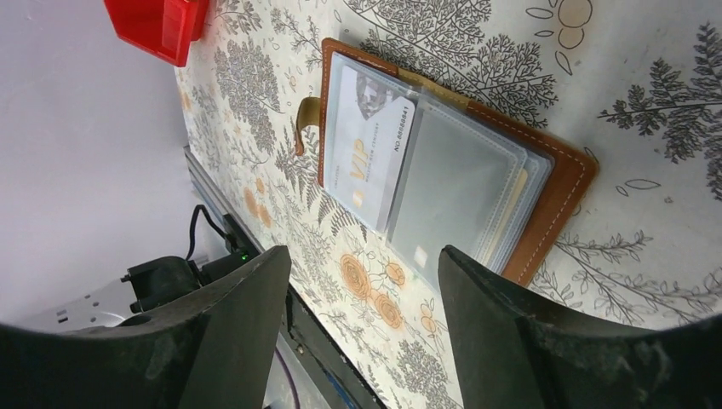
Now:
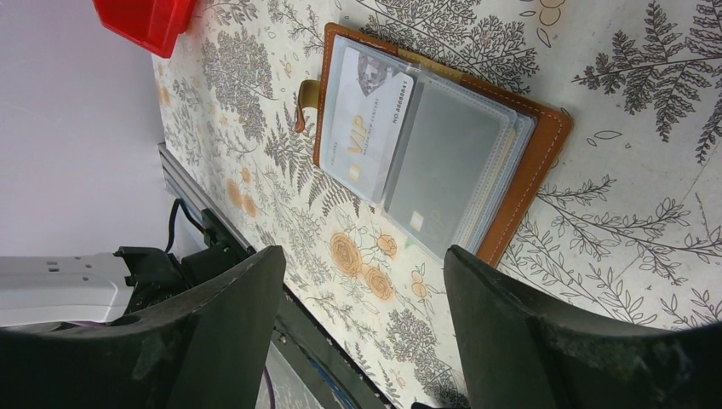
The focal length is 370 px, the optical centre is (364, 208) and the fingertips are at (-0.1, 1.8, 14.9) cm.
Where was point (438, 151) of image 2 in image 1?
[441, 186]
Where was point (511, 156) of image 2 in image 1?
[523, 200]
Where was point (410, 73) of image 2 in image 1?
[411, 98]
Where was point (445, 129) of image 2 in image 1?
[448, 163]
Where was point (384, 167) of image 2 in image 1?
[387, 196]
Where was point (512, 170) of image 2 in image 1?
[525, 216]
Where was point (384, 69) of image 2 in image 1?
[383, 92]
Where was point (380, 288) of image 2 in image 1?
[389, 316]
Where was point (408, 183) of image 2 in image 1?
[411, 217]
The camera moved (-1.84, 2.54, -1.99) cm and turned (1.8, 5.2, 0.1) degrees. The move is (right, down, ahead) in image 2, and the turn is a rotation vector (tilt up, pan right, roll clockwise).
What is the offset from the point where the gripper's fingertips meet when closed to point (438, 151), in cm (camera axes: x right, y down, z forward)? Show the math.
Match in image 1: (441, 186)
Lens distortion: small
Corrected for the turn = (441, 186) rotated by (-1.8, -5.2, -0.1) degrees = (406, 198)
Parallax in y = 198 - 151 = 47 px
Pixels from centre = 198 - 208 = -10 px
Depth = (focal length * move down - pixels from centre * move ahead) / parallax = (370 * 2.54 - (-10) * (-1.99)) / 47 = (939.8 - 19.9) / 47 = 919.9 / 47 = 19.6 cm
Right of the camera = (x - centre x) * depth / focal length = (438 - 364) * 19.6 / 370 = 3.9 cm
Down from the camera = (y - centre y) * depth / focal length = (151 - 208) * 19.6 / 370 = -3.0 cm
Offset = (right, down, depth) - fingertips = (3.9, -3.0, 19.6) - (-0.1, 1.8, 14.9) = (4.0, -4.8, 4.7) cm
Between the fingers? no
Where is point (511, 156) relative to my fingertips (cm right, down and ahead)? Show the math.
Match in image 1: (523, 200)
Lens distortion: small
Corrected for the turn = (523, 200) rotated by (-1.8, -5.2, -0.1) degrees = (485, 211)
Parallax in y = 211 - 156 = 55 px
Pixels from centre = 211 - 208 = 3 px
Depth = (focal length * move down - pixels from centre * move ahead) / parallax = (370 * 2.54 - 3 * (-1.99)) / 55 = (939.8 - (-5.97)) / 55 = 945.77 / 55 = 17.2 cm
Right of the camera = (x - centre x) * depth / focal length = (511 - 364) * 17.2 / 370 = 6.8 cm
Down from the camera = (y - centre y) * depth / focal length = (156 - 208) * 17.2 / 370 = -2.4 cm
Offset = (right, down, depth) - fingertips = (6.8, -2.4, 17.2) - (-0.1, 1.8, 14.9) = (6.9, -4.2, 2.3) cm
Between the fingers? no
